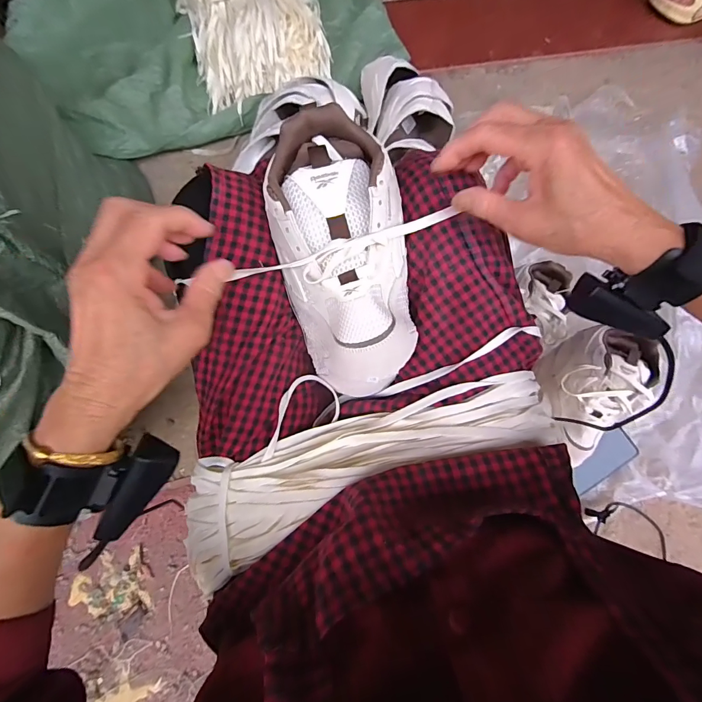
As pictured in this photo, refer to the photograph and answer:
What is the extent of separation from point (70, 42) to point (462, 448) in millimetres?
1092

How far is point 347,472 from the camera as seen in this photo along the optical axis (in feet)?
1.048

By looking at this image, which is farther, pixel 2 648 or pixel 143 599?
pixel 143 599

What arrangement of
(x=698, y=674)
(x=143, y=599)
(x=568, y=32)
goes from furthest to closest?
(x=568, y=32)
(x=143, y=599)
(x=698, y=674)

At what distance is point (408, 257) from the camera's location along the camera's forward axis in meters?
0.364

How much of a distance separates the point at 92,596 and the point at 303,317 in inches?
27.60

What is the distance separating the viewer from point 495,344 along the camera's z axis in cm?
35.3

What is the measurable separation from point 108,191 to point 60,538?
1.926ft

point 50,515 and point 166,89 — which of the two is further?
point 166,89

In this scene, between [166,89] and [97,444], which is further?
[166,89]

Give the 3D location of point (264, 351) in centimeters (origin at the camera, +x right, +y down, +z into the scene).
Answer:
(-7.6, 0.1, 35.1)

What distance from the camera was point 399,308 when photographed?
35.1 centimetres

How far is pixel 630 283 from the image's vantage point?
29.5cm

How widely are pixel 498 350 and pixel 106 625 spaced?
80.1 centimetres

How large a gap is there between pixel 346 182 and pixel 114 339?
20.3 centimetres

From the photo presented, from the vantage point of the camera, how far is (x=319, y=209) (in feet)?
1.037

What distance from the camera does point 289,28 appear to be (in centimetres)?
79.2

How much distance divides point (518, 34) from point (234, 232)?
894mm

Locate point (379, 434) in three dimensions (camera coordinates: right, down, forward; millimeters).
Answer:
(25, 72, 343)

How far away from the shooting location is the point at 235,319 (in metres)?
0.344

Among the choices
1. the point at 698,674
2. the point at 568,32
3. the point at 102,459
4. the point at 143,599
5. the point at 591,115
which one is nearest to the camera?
the point at 698,674

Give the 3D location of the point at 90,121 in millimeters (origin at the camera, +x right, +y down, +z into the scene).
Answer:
(-475, -418, 726)

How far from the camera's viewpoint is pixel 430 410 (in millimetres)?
353
